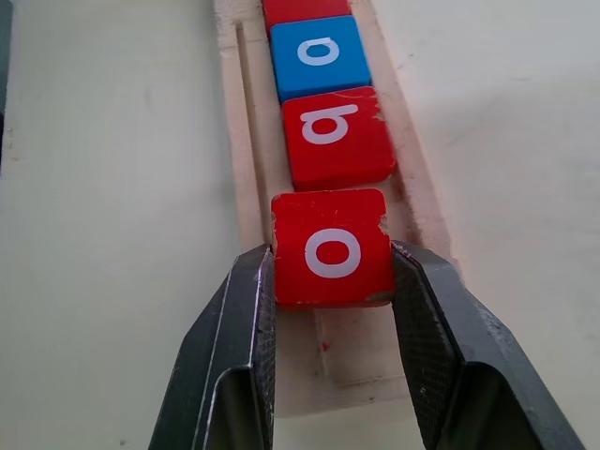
Query: Would you say the point at <275, 65> sits under 10 in away from the camera?
A. No
B. Yes
Result: B
Query: How far away from the viewer does the point at <267, 162> sit?
A. 4.7 in
B. 14.2 in
C. 8.2 in
D. 24.7 in
Result: A
Query: Which is farther from the spot the photo was taken from, the point at <378, 407> or the point at <16, 14>?
A. the point at <378, 407>
B. the point at <16, 14>
Result: B
Query: How much farther away does the point at <451, 169> sit than the point at <458, 284>?
A. 1.9 in
B. 3.1 in
Result: A
Query: In this picture, how far from the camera is the point at <322, 427>?
A. 15.5 in
B. 3.7 in
C. 7.6 in
D. 31.7 in
Result: B
